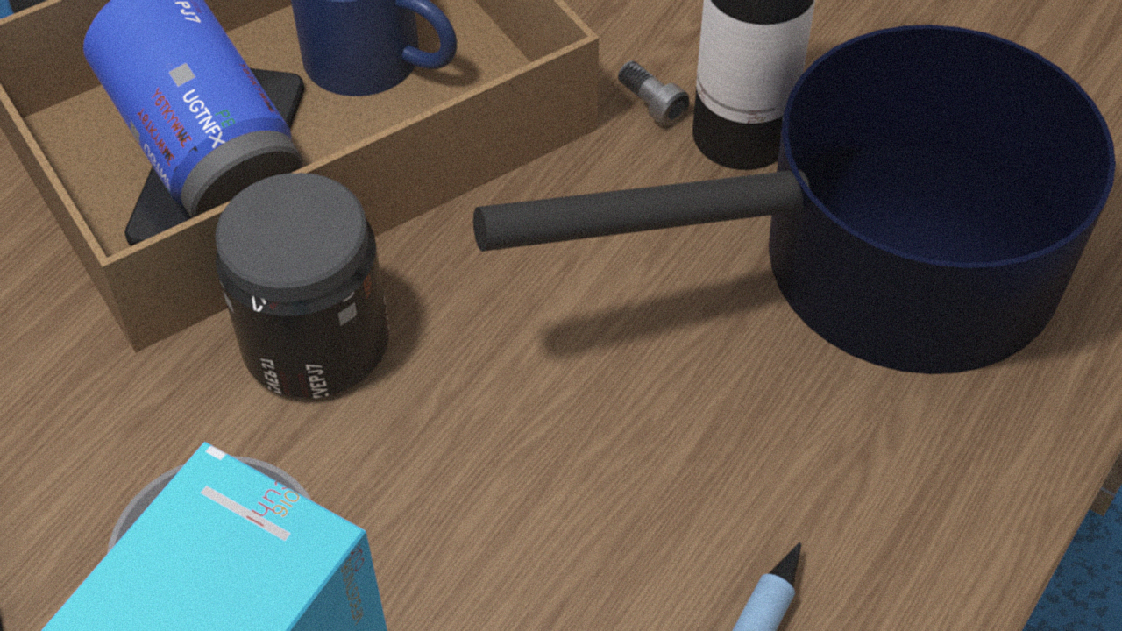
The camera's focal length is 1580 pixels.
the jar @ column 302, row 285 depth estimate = 75.6 cm
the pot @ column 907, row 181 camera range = 91.6 cm
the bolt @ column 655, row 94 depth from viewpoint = 93.9 cm
